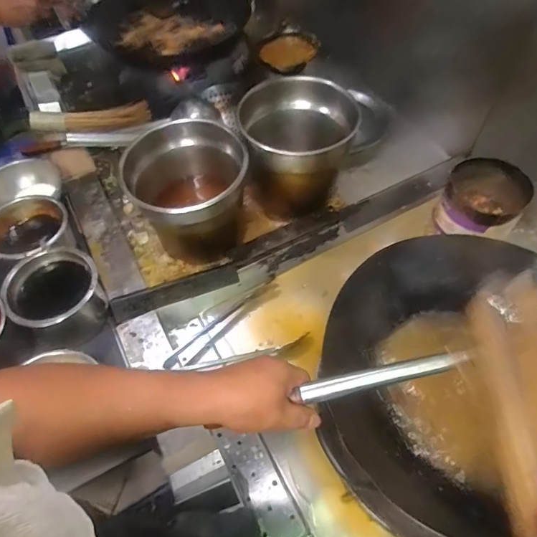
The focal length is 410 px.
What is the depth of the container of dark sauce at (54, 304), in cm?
74.2
